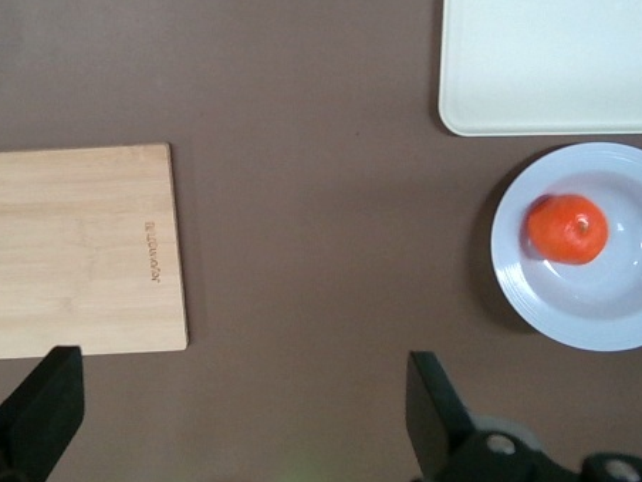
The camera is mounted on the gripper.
Which way, left or right, should you tell someone standing in front of the camera and facing it to turn so the orange at (564,223) is straight ahead? Answer: Left.
When the plate at (621,302) is dragged toward the photo's centre, which side of it trails, right or left? Answer: Right.
If the image is split into two equal columns numbered 0 and 1 from the right, which holds the plate at (621,302), column 0 or column 1? Answer: Column 0.
With 12 o'clock as straight ahead, which is closer to the direction of the orange at (564,223) for a viewer at the camera looking where it looks: 3 o'clock or 9 o'clock? Answer: 3 o'clock.
